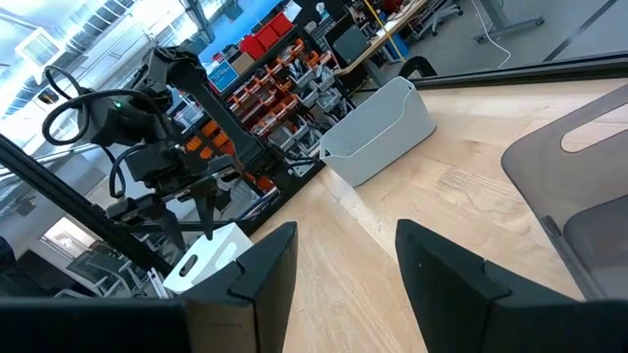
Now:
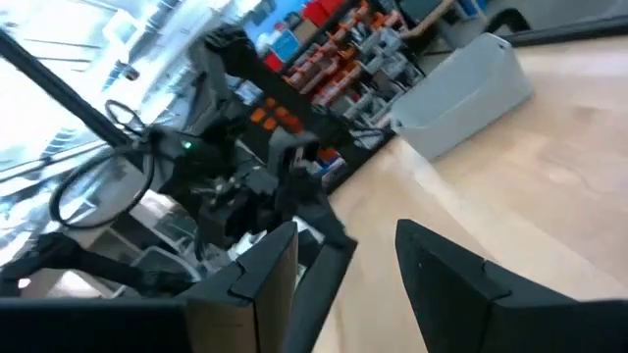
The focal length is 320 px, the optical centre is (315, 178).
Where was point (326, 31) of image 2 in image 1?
[264, 65]
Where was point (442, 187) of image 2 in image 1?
[364, 211]
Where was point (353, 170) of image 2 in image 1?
[287, 198]
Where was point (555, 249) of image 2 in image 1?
hidden
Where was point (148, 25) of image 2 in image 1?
[71, 45]
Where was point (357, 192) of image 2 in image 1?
[290, 219]
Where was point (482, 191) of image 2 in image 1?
[396, 213]
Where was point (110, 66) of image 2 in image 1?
[20, 86]
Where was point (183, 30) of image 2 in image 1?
[112, 54]
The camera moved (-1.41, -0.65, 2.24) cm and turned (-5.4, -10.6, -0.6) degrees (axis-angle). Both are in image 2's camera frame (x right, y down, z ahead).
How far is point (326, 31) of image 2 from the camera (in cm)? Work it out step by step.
In image 1: (264, 65)
Lens distortion: small
Without the rotation = (264, 65) rotated by (5.4, 10.6, 0.6) degrees = (324, 31)
Disparity in x = 324 − 326 = -2 px, too small to triangulate
Depth ≈ 220.9 cm
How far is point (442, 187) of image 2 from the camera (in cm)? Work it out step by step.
In image 1: (364, 211)
Lens distortion: small
Without the rotation = (364, 211) rotated by (5.4, 10.6, 0.6) degrees = (426, 182)
Disparity in x = 426 − 442 = -16 px
Pixels from centre = 426 − 315 = 111 px
Depth = (focal length × move right − pixels from centre × move ahead) ÷ disparity = (320 × (-1.41) − 111 × 2.24) ÷ (-16) = (-451.2 − 248.64) ÷ (-16) = -699.84 ÷ (-16) = 43.7 cm
